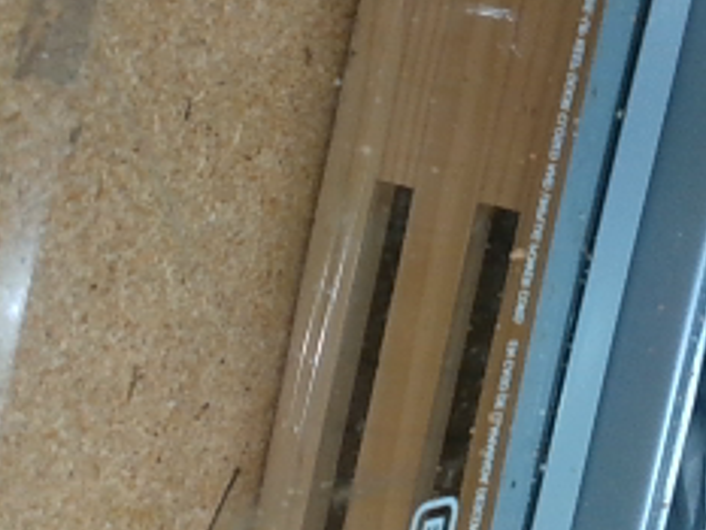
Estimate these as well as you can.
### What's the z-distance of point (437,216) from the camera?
19 cm

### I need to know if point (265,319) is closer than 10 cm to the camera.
no

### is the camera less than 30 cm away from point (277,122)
yes

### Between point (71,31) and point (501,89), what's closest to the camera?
point (71,31)

